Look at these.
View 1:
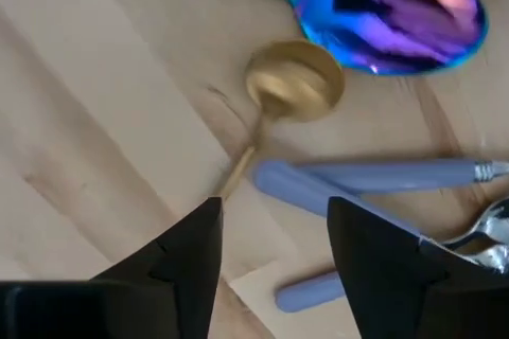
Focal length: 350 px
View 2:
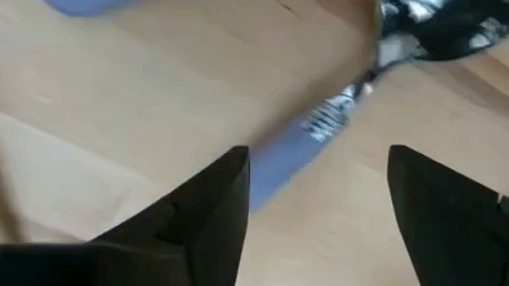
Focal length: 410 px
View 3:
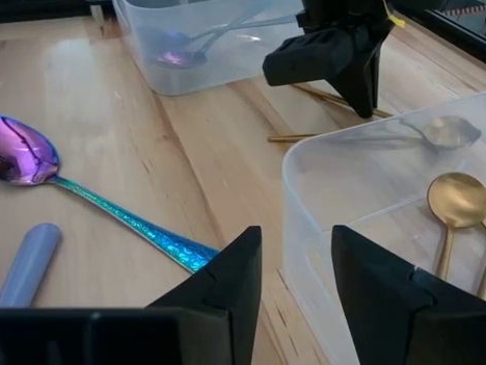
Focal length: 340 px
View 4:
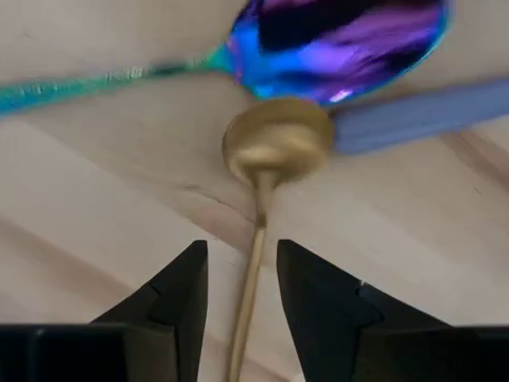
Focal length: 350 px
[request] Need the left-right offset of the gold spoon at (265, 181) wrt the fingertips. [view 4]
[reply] 0.8cm to the right
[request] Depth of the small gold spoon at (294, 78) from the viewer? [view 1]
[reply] around 13.4cm
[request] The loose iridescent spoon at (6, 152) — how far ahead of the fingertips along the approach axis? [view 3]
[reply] around 11.4cm
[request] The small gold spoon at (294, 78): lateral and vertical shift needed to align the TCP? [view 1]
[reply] 0.8cm to the right / 3.5cm up
